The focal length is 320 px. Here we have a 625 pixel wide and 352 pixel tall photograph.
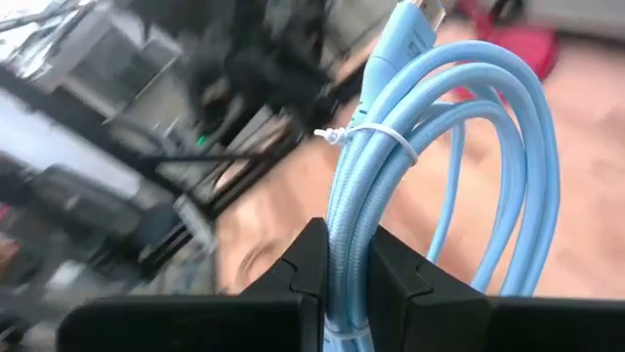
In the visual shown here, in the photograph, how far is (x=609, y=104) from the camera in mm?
369

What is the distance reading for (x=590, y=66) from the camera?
0.414 meters

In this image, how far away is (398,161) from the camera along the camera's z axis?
0.091 meters

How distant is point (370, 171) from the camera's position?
3.49 inches

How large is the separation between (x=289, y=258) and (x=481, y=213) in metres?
0.384

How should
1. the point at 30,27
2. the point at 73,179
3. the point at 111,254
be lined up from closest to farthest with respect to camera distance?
the point at 111,254, the point at 73,179, the point at 30,27

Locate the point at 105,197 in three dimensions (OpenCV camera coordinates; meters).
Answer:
(-1.232, 0.114, 1.870)

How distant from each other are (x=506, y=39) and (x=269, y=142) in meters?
0.556

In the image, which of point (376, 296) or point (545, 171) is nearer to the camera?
point (376, 296)

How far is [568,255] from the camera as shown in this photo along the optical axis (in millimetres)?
311

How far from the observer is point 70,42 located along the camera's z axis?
398.8 cm

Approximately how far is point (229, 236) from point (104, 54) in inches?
184.10

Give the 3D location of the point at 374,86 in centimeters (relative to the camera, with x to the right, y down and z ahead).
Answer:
(1.9, -2.9, 9.9)

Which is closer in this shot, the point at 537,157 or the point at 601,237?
the point at 537,157

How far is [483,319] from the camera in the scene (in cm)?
3.7

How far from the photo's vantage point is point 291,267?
0.069 meters

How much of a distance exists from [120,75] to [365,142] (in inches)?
203.84

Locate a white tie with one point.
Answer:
[382, 128]
